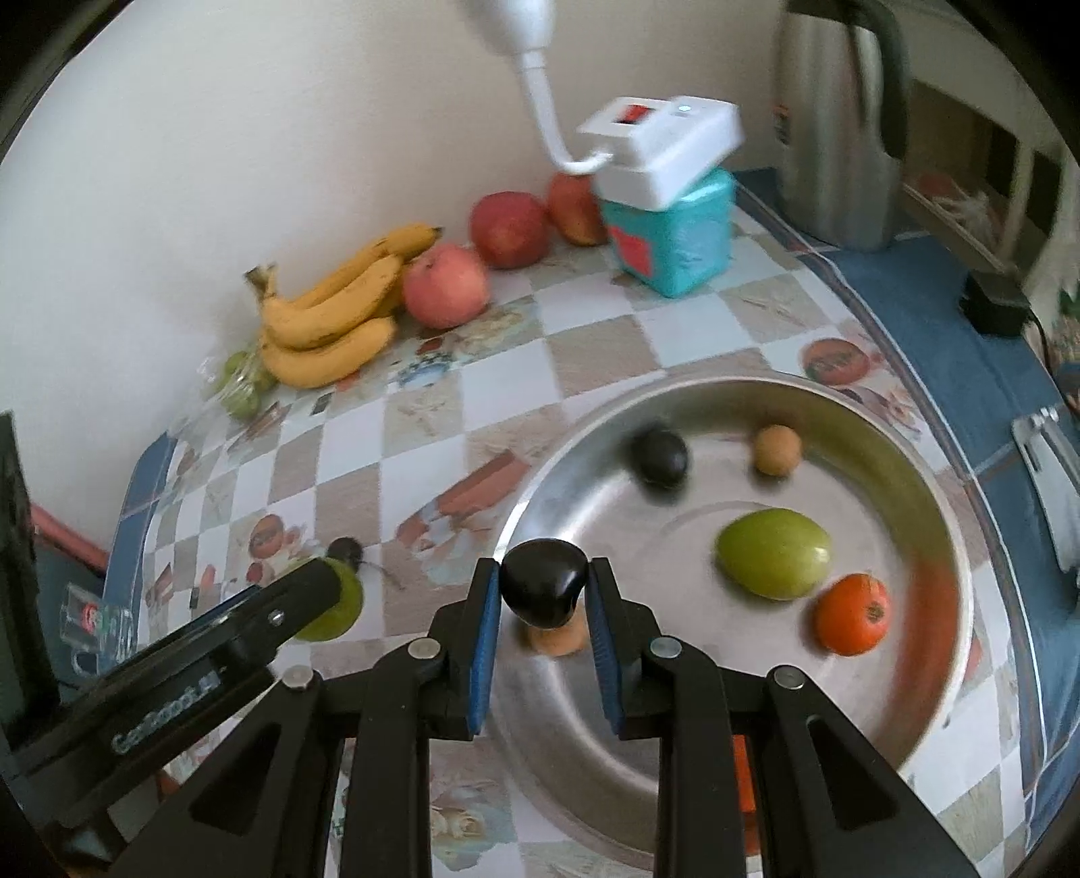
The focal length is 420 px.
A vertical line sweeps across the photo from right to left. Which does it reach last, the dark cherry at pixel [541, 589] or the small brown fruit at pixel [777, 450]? the dark cherry
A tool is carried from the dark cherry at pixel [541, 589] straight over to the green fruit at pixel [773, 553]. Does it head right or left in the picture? right
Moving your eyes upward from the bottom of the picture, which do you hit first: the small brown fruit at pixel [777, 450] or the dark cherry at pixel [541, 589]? the dark cherry
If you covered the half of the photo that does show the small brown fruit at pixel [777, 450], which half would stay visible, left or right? left
